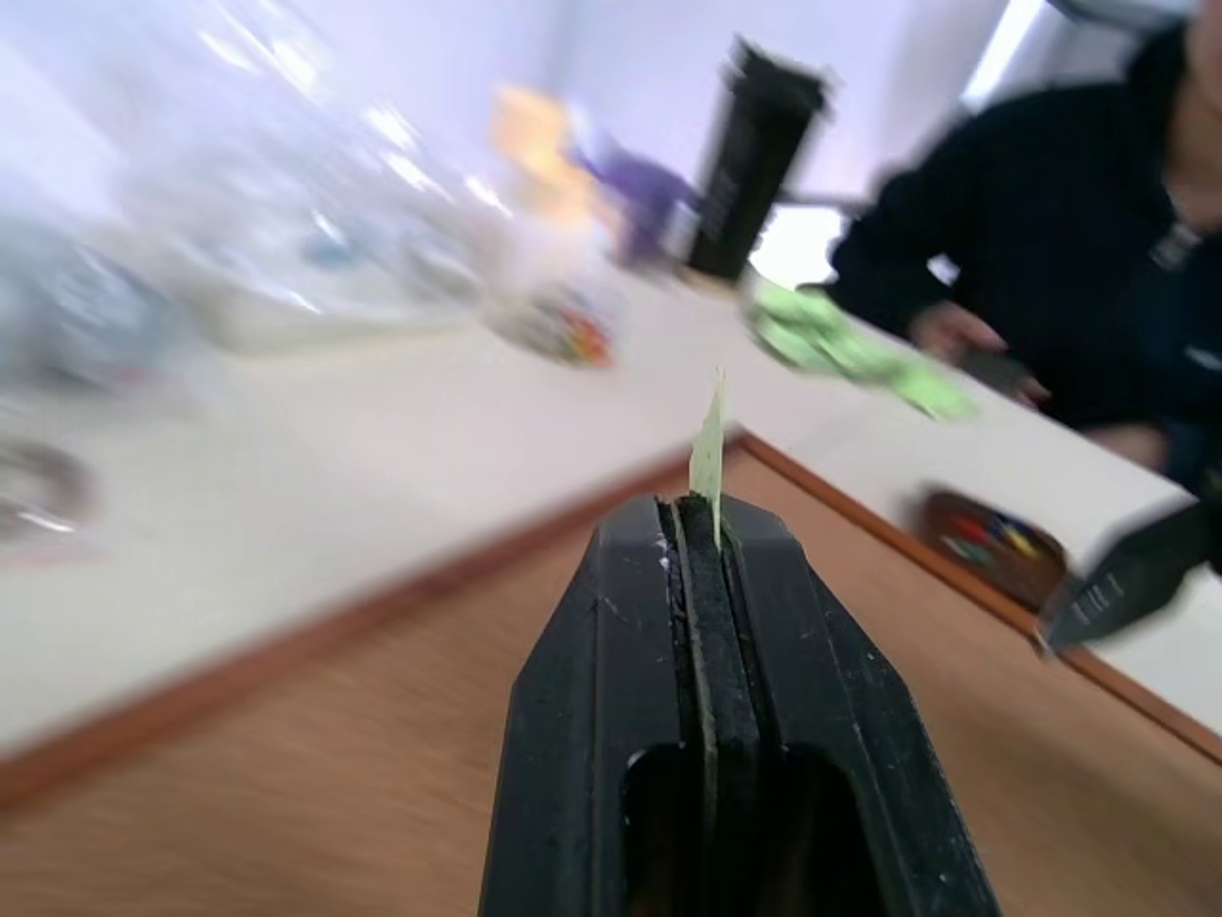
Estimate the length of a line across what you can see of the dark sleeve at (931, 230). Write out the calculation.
Real span ≈ 12.2 cm
Opposite edges: (882, 190), (962, 255)
Span in pixels = √((962 - 882)² + (255 - 190)²) = 103 px
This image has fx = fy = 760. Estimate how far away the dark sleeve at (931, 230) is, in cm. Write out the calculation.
Depth = focal length × real span / span in pixels = 760 × 12.2 / 103 = 90.0 cm
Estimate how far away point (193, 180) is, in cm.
35.8
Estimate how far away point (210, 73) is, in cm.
36.5
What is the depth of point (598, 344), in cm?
48.7
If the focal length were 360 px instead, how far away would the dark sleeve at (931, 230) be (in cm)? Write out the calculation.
Depth = focal length × real span / span in pixels = 360 × 12.2 / 103 = 42.6 cm
